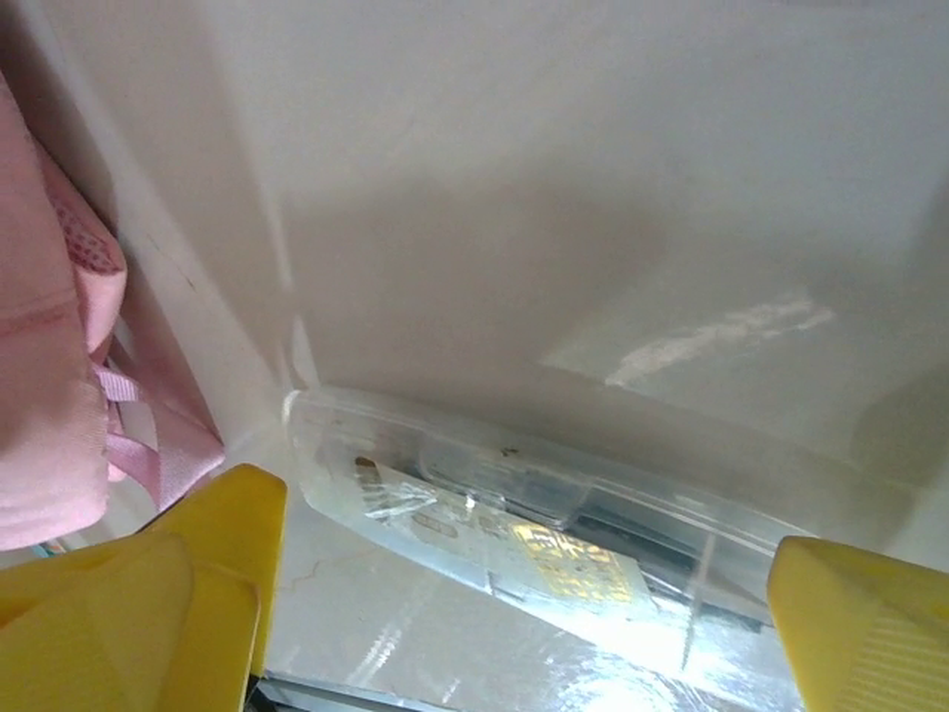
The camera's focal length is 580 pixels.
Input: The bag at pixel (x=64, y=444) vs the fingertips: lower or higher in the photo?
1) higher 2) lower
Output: 1
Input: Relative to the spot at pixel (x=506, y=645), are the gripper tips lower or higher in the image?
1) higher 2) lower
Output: 1
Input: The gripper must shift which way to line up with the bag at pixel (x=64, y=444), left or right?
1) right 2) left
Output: 2
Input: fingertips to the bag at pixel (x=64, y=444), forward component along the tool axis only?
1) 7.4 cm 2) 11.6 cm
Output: 1
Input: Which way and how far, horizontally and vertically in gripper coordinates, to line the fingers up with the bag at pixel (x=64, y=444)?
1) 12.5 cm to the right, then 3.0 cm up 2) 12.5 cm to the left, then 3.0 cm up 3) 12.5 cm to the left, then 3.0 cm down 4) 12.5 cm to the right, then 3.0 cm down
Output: 3
